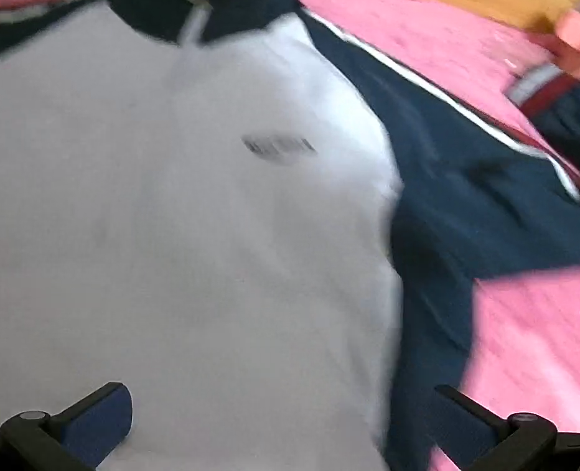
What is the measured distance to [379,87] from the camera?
1.214 feet

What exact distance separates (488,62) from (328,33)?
17.8 cm

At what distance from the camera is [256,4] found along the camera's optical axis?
0.405 metres

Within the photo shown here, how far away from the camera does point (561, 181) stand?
352 millimetres

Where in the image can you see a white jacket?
[146, 236]

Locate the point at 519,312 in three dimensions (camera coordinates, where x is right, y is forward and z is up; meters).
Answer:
(0.159, 0.298, -0.050)

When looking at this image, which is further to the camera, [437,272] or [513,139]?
[513,139]

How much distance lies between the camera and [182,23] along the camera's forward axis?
0.386m

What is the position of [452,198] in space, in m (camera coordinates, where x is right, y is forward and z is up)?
(0.111, 0.310, 0.026)

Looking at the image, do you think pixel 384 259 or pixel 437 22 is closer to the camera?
pixel 384 259

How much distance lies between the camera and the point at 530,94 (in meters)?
0.403

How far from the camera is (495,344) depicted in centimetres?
28.2

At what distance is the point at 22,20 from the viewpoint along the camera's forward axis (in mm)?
366

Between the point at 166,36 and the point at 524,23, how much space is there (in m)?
0.417

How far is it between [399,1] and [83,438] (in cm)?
51.8

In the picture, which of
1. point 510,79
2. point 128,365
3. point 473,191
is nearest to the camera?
point 128,365

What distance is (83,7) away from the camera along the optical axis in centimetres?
38.0

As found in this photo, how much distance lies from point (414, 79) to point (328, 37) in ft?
0.273

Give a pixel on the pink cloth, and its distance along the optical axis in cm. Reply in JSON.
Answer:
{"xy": [551, 323], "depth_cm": 29.6}
